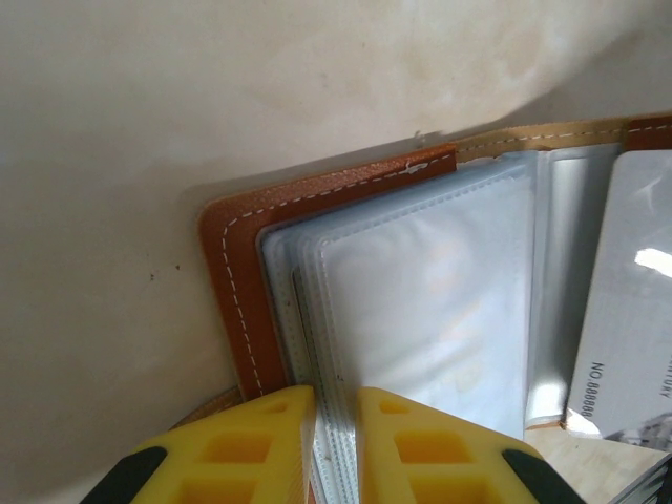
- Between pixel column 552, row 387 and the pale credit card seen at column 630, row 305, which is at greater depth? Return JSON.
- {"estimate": "pixel column 552, row 387"}
